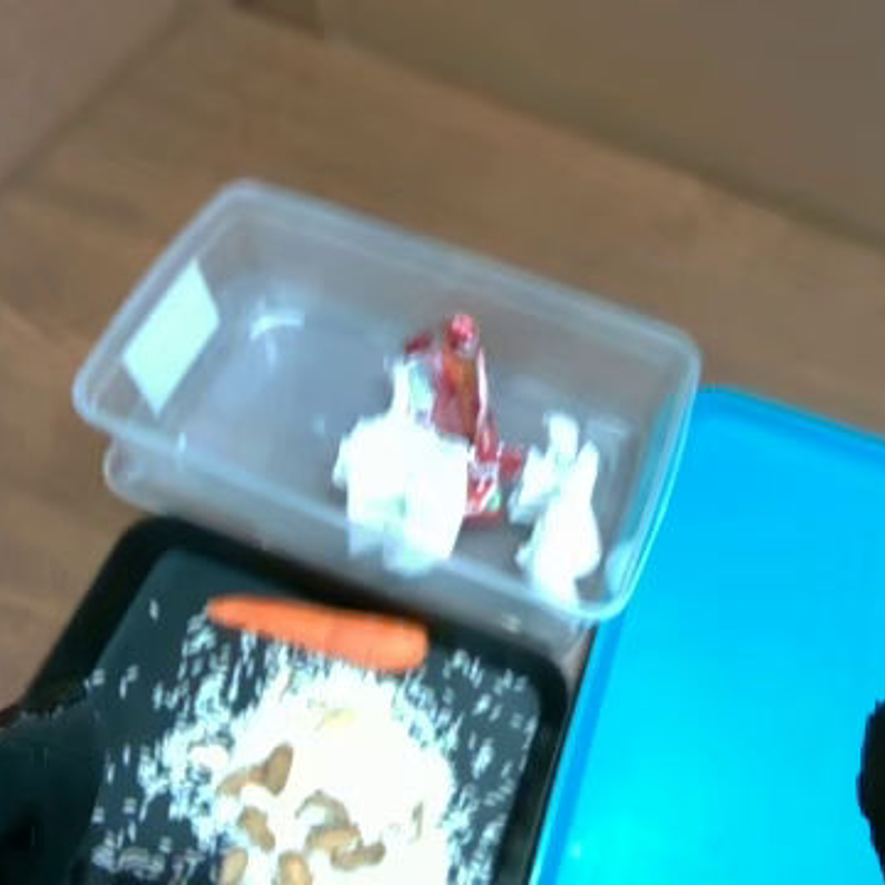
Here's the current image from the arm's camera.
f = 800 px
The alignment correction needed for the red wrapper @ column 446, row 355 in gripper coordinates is 1.0 in to the left and 4.0 in down.
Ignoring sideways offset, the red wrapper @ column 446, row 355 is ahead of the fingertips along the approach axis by 16.4 in.
